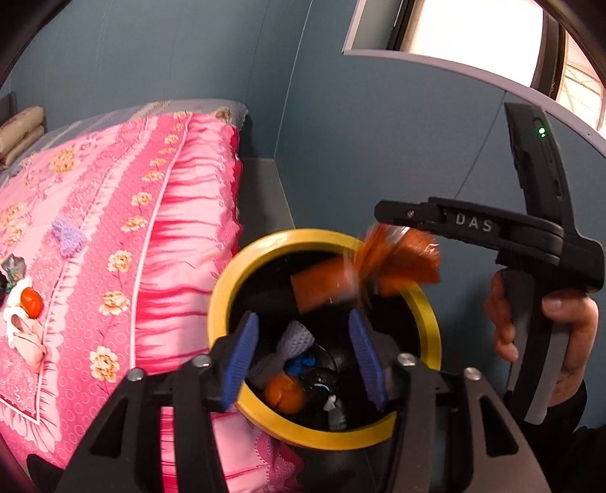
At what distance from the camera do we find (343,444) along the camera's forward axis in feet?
0.482

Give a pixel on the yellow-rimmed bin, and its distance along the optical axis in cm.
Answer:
(227,273), 24.3 cm

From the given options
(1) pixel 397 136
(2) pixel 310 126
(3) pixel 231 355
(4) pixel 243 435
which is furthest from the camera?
(2) pixel 310 126

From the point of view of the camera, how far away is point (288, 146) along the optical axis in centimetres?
133.2

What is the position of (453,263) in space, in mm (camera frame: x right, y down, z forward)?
(253, 10, 333)

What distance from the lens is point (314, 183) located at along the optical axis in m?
0.939

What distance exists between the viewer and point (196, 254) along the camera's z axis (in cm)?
33.5

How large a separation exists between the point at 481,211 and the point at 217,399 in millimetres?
139

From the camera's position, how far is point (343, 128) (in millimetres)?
673

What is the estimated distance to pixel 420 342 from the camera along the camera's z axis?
0.842 feet

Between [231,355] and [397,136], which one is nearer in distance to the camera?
[231,355]

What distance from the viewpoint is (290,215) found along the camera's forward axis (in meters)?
1.251

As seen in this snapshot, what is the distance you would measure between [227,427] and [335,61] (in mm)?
1084

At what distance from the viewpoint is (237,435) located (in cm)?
19.5

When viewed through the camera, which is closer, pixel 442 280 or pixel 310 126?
pixel 442 280

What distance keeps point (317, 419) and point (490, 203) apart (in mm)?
452

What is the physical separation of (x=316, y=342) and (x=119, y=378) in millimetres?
389

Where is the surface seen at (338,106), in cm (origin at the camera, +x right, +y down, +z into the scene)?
(12.4, -53.7, 69.7)
